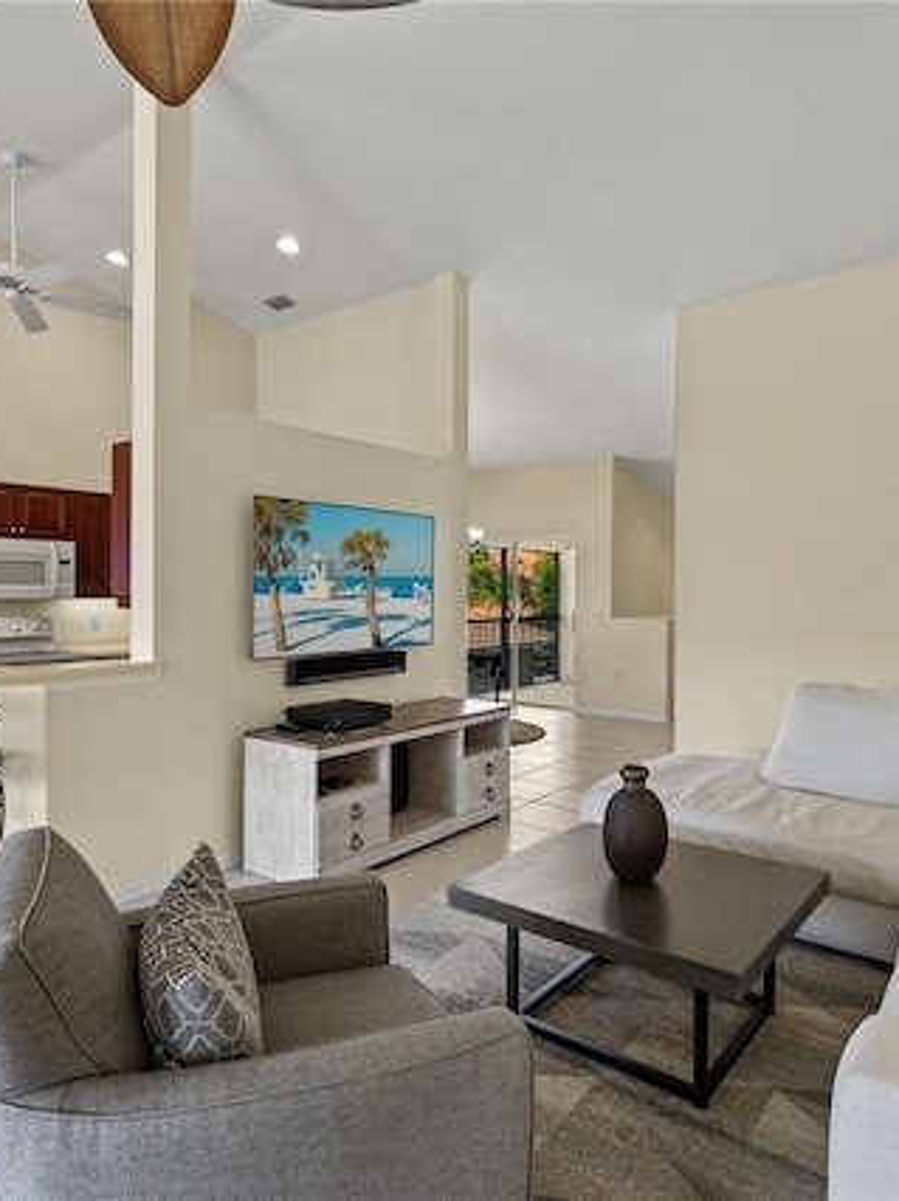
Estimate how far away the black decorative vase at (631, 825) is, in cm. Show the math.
Edges: (635, 763), (635, 887)
True size ≈ 35.4 cm
Size in the image = 887 - 763 = 124 px
Focal length ≈ 790 px
Distance = focal length × true size / size in the image = 790 × 35.4 / 124 = 225.5 cm
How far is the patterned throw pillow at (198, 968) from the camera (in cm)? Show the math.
Edges: (200, 844), (235, 1061)
True size ≈ 34.4 cm
Size in the image = √((235 - 200)² + (1061 - 844)²) = 220 px
Distance = focal length × true size / size in the image = 790 × 34.4 / 220 = 123.5 cm
